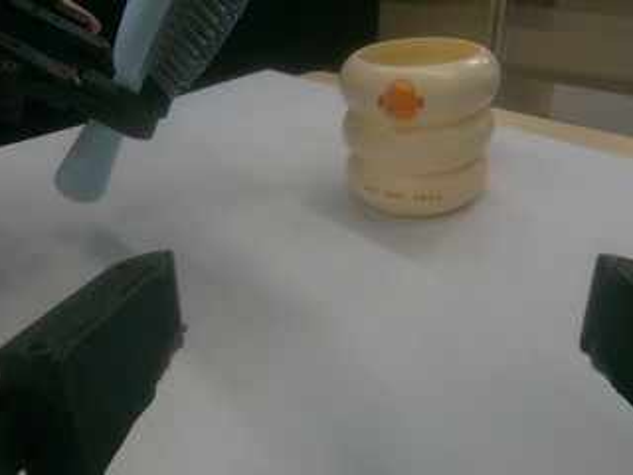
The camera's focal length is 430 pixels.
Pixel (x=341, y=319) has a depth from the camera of 227 mm.
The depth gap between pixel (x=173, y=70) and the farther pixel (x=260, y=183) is 137 mm.
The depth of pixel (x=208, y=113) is 506 mm.
